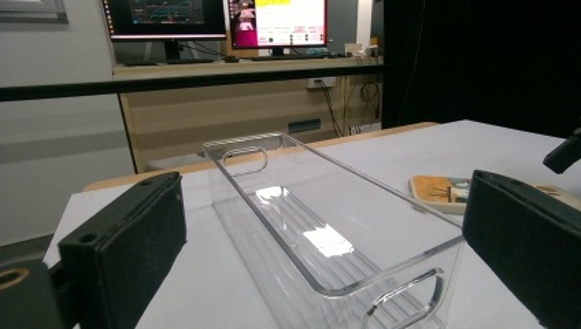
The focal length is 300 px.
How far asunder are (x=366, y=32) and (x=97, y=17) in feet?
11.91

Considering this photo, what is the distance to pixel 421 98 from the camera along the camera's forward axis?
1.55 metres

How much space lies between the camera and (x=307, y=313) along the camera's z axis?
15.5 centimetres

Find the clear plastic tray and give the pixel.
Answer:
(322, 239)

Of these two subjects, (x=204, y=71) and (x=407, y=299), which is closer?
(x=407, y=299)

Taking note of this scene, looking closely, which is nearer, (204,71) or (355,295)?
(355,295)

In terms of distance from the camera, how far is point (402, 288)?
0.15 metres

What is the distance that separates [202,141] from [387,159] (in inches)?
47.42

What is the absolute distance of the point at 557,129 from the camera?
1069 millimetres

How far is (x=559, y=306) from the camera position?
0.209 feet

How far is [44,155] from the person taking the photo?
3.940 ft

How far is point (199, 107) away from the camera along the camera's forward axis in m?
1.45

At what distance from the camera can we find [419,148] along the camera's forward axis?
53.3 cm

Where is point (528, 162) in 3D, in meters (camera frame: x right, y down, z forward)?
(0.362, -0.003, 0.450)

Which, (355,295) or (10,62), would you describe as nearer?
(355,295)

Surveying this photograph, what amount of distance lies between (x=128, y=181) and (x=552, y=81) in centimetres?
138.0

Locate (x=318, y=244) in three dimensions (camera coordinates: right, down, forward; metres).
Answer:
(0.025, 0.074, 0.275)

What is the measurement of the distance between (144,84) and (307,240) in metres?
0.97
